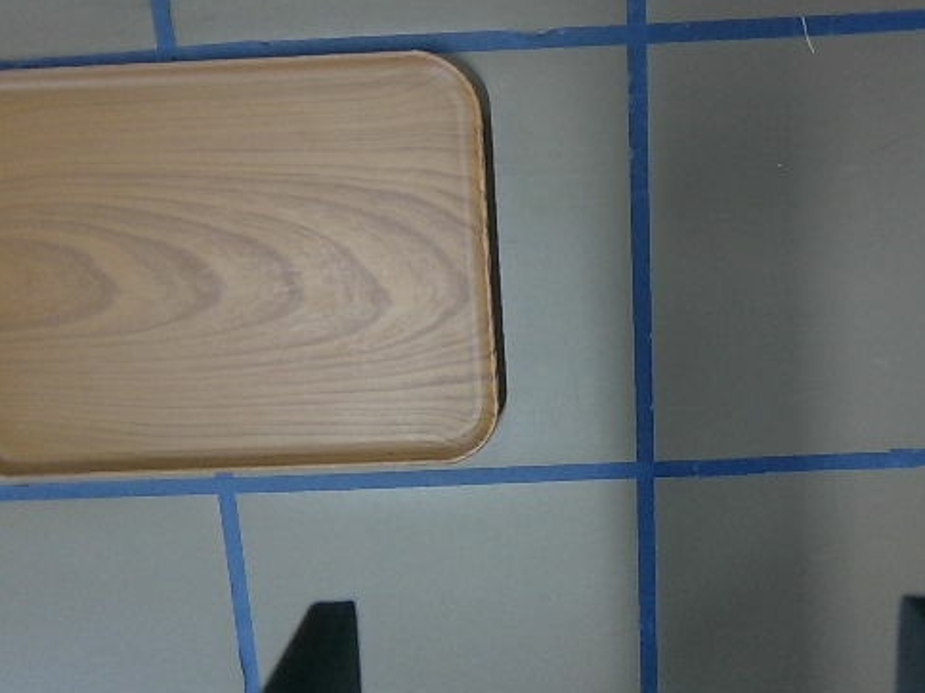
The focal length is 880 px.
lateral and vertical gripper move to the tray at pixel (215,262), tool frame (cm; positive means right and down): -19.6, -4.5
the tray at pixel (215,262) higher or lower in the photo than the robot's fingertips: higher
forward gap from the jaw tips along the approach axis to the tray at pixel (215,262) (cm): 32.4
